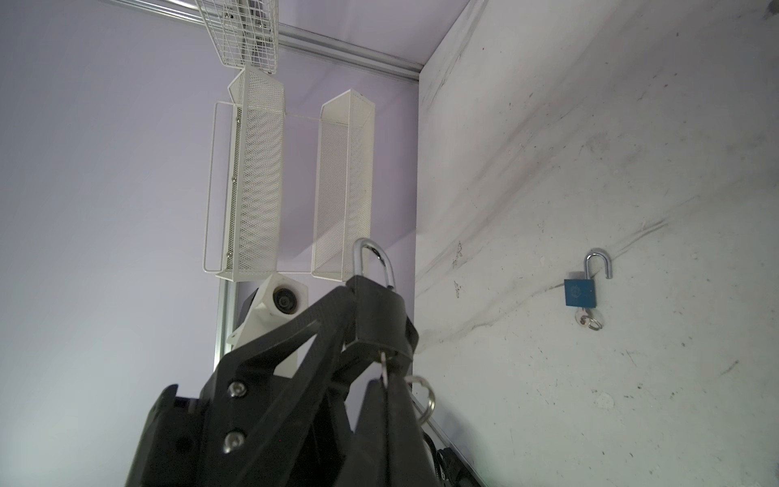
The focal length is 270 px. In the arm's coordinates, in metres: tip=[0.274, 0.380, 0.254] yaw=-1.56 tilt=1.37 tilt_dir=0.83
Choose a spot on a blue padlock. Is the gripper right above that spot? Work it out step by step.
Blue padlock: pixel (580, 288)
Spot straight below the gripper: (775, 359)
Error right in the picture ≈ -0.099 m
Error up in the picture ≈ 0.046 m
Picture right, in the arm's axes = (cos(yaw), sin(yaw)) = (cos(-1.56), sin(-1.56)) = (0.011, -1.000)
Picture up, in the arm's axes = (-sin(yaw), cos(yaw)) = (1.000, 0.011)
Move = error right × picture right + error up × picture up = -0.099 × (0.011, -1.000) + 0.046 × (1.000, 0.011) = (0.045, 0.100) m
Target = tip + move = (0.274, 0.380) + (0.045, 0.100) = (0.319, 0.480) m
Length of the move = √(0.045² + 0.100²) = 0.110 m
Lined up (within 0.02 m)? 0.110 ≥ 0.02, so no
